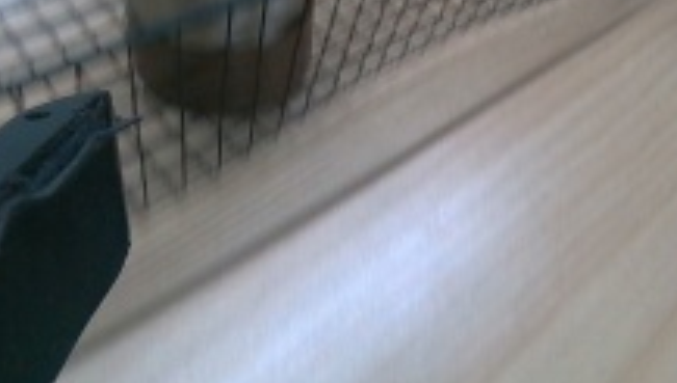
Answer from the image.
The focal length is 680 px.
Measured from the camera, point [391, 372] is 8 inches away.
The actual distance between point [469, 197] and point [556, 316] is close to 2 inches.
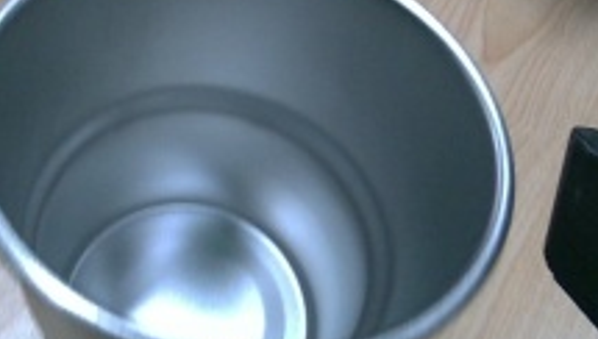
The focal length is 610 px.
Measured from the camera, the steel cup at [232, 187] is 5 inches away.
The actual distance between point [454, 332] and the steel cup at [232, 187] is close to 3 inches.
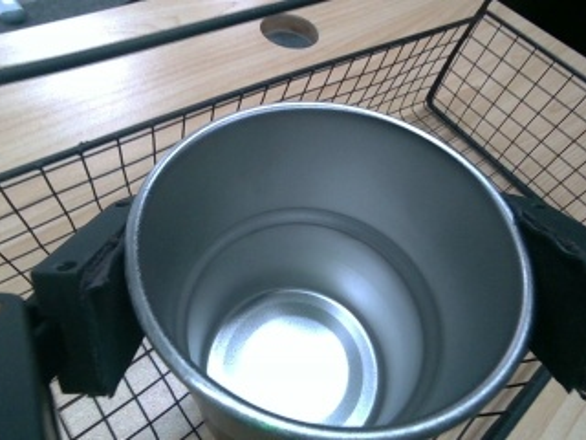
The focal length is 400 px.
Measured from the camera, point [96, 76] is 11 inches away.
The actual distance between point [544, 420] and point [207, 96] is close to 11 inches.
